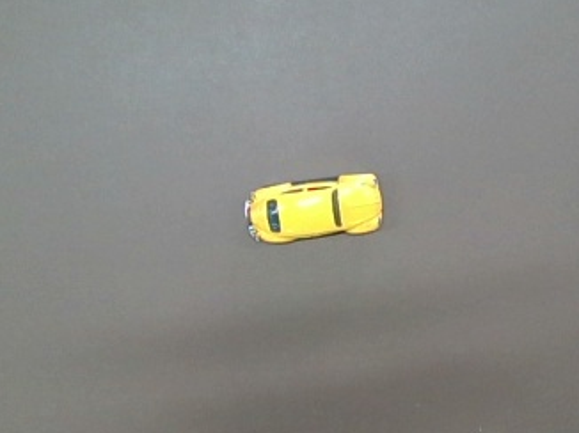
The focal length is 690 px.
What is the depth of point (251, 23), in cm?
53.6
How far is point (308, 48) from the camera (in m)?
0.542
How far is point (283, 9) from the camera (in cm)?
53.5
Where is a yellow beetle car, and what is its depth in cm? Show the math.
Position in the image: (285, 212)
Edge pixels: (245, 216), (381, 201)
Size in the image = √((381 - 245)² + (216 - 201)²) = 137 px
Physical size ≈ 10.9 cm
Depth = focal length · physical size / size in the image = 690 · 10.9 / 137 = 54.9 cm
